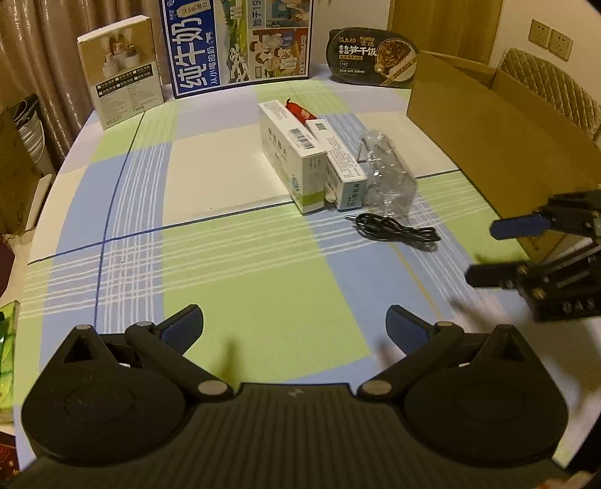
[INFO] depth separation the spot at pixel column 349, row 416 to the spot at pixel column 360, row 189 (centimeters): 21.2
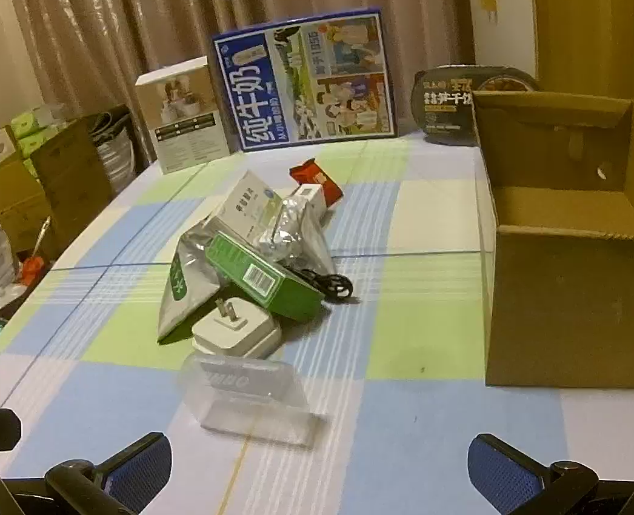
[INFO] depth separation the spot at pixel column 603, row 426 to the spot at pixel column 305, row 287 (centimeters): 13.1
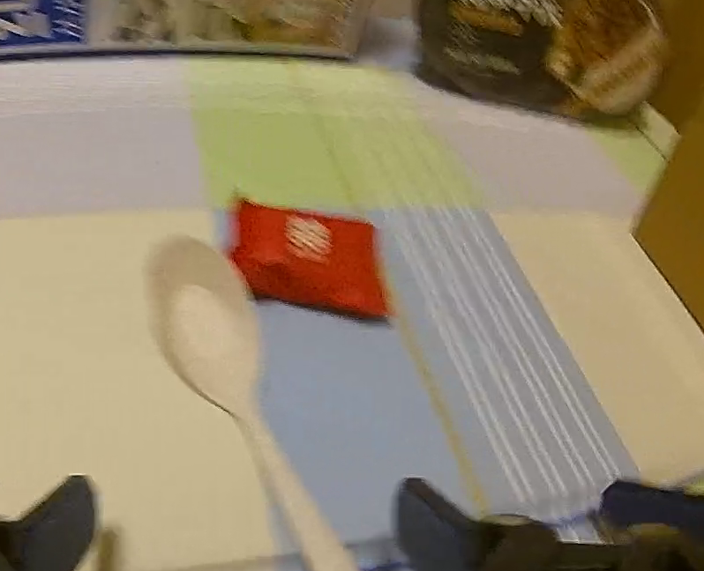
[INFO] depth separation the spot at pixel column 218, row 568 to the spot at pixel column 46, row 145 (centimeters): 12.4
